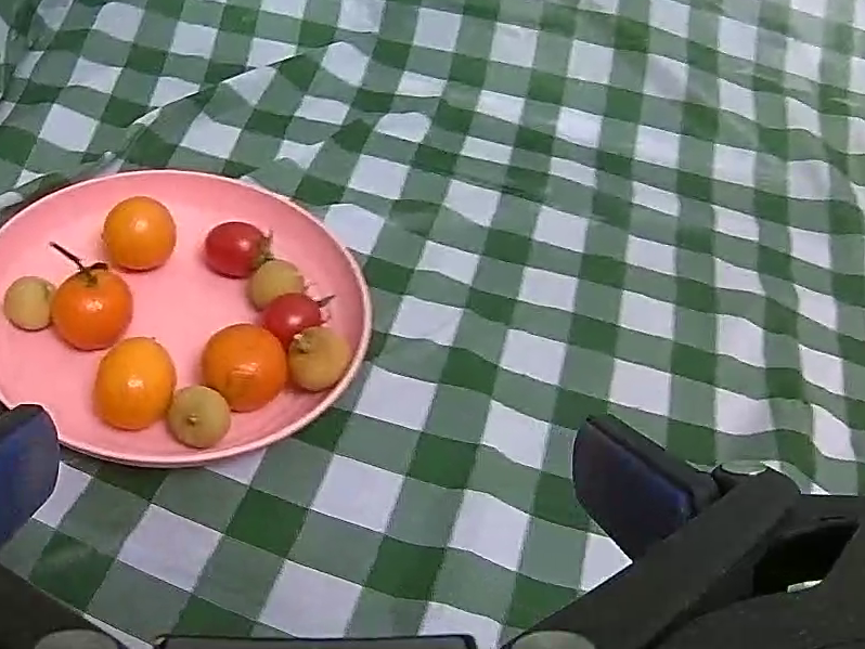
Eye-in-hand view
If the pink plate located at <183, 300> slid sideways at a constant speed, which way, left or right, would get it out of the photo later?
Right
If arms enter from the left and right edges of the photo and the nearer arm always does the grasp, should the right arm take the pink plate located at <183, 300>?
No
